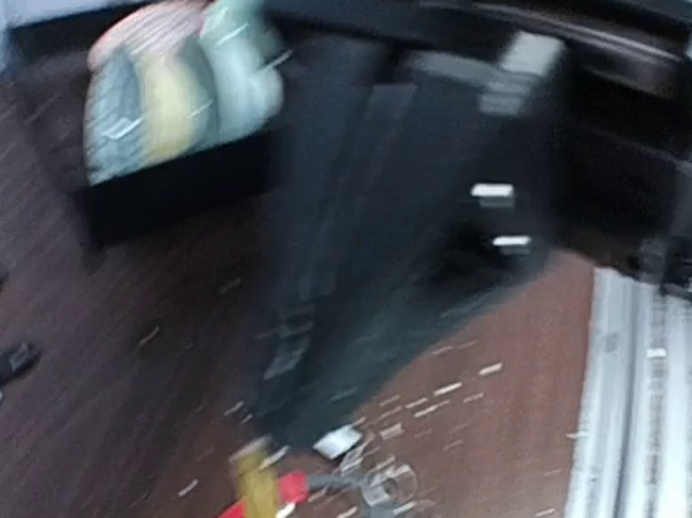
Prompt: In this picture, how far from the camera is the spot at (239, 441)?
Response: 31.2 cm or so.

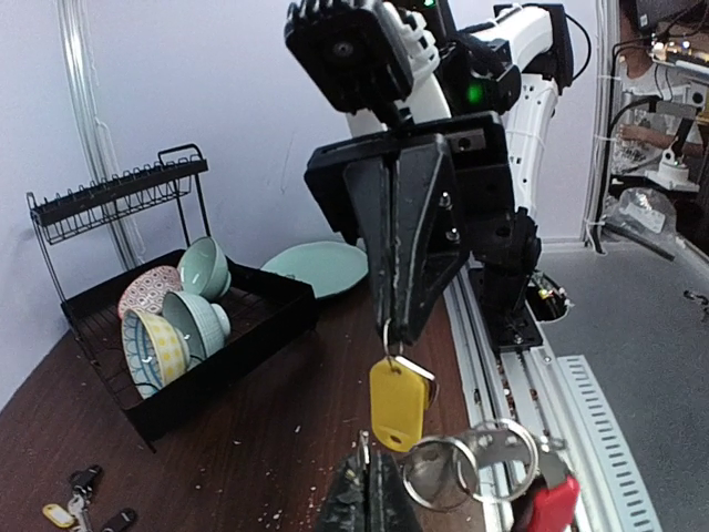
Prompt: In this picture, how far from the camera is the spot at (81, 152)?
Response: 60.9 cm or so.

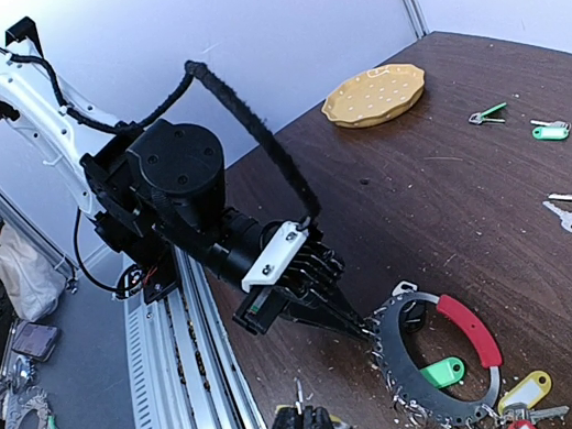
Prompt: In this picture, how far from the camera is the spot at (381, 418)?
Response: 26.9 cm or so.

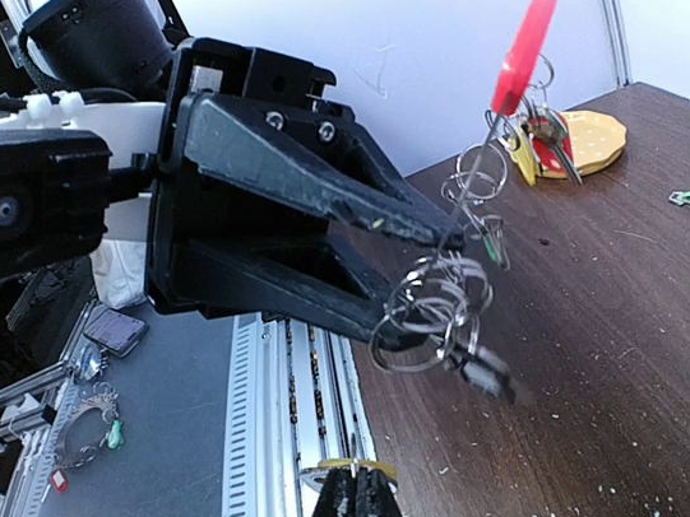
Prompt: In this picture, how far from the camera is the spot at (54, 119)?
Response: 10.5 cm or so.

